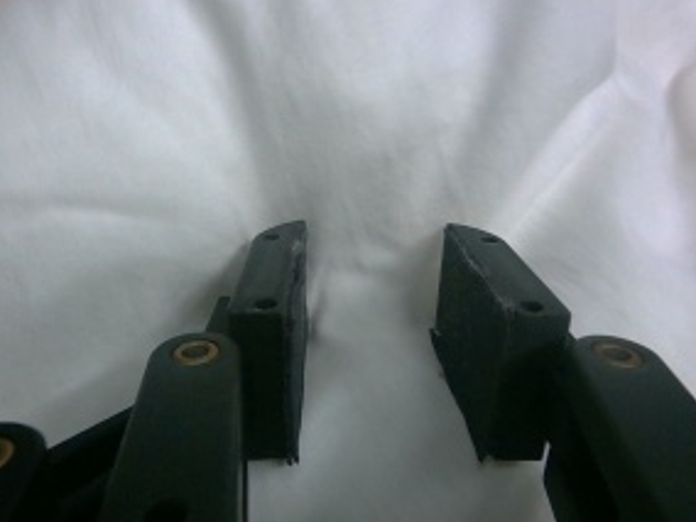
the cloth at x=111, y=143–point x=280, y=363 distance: 0.06 m
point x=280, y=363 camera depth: 0.08 m
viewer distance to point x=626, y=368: 0.07 m
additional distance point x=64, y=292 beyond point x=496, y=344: 0.02 m
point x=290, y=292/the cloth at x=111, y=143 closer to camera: point x=290, y=292
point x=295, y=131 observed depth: 0.12 m
